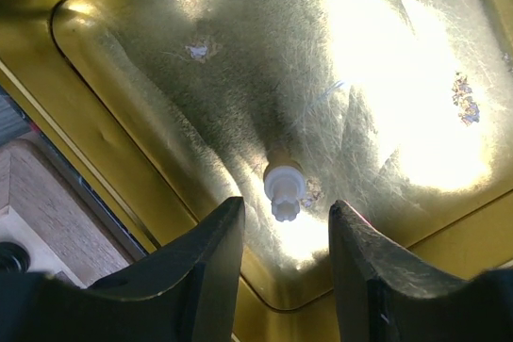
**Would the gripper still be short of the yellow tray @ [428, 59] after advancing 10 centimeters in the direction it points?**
no

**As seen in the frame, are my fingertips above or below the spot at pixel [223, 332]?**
above

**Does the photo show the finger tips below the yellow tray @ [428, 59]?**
yes

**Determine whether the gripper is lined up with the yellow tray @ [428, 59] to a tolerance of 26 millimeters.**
no

